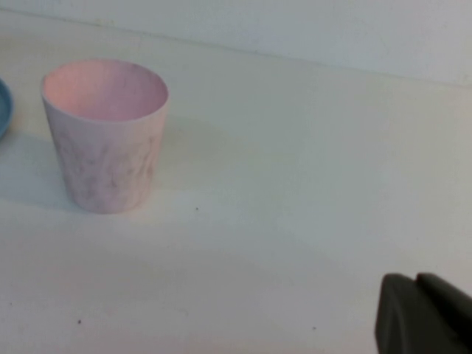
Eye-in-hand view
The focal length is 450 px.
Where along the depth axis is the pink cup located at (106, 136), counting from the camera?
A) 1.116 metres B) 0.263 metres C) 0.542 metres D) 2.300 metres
B
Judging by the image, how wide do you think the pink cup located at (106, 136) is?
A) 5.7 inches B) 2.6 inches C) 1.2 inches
B
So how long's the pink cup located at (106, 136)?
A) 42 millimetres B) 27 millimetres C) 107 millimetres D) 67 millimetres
C
